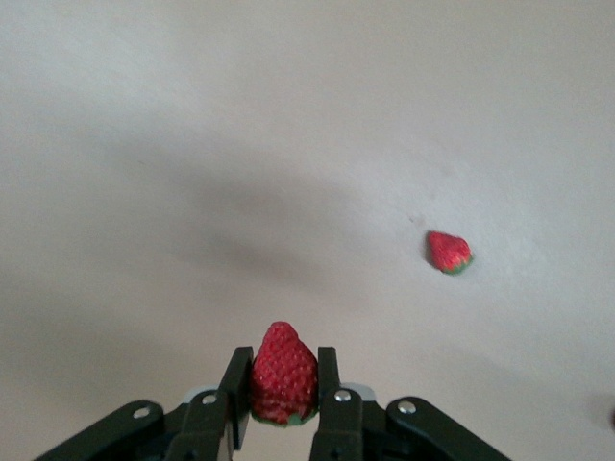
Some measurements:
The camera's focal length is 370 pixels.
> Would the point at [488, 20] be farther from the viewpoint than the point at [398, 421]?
Yes.
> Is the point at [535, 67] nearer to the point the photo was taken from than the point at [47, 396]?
Yes.
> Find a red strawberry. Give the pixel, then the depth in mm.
[284, 376], 136 millimetres
